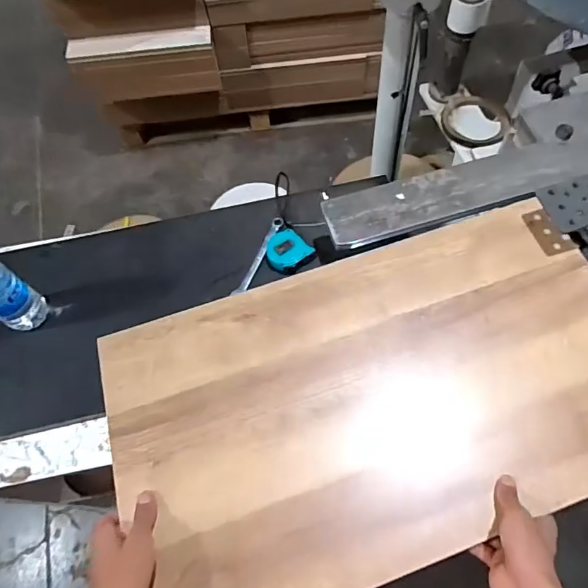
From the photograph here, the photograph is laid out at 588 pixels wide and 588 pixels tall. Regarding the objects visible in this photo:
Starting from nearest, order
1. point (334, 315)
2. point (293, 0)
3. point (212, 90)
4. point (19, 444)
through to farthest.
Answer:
point (334, 315) < point (19, 444) < point (293, 0) < point (212, 90)

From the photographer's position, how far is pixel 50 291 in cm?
80.5

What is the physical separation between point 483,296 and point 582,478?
249 mm

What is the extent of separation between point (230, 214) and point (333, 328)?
1.066 feet

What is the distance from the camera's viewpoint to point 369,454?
1.942ft

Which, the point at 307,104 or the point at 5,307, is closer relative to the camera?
the point at 5,307

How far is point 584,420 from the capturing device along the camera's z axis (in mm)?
562

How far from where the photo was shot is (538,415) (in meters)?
0.574

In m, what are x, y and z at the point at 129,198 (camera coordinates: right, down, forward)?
(-0.695, -0.408, 2.084)

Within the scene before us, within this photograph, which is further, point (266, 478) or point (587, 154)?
point (587, 154)

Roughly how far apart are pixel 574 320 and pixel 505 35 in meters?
1.725

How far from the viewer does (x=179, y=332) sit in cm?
67.4

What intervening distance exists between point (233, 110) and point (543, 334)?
1.607 meters

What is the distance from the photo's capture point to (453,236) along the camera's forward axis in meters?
0.698

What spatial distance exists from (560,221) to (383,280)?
0.261 metres

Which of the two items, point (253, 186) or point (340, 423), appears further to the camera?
point (253, 186)

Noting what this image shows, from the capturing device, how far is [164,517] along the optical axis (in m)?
0.567

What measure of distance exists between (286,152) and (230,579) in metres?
1.708

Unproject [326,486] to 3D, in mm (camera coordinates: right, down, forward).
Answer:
(41, 230, 582)

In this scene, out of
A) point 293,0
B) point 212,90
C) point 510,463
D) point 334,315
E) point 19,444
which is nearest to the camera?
point 510,463

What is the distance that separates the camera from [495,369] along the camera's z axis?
609 mm

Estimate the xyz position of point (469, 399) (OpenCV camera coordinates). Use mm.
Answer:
(225, 134, 599)

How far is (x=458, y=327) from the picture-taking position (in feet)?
2.109
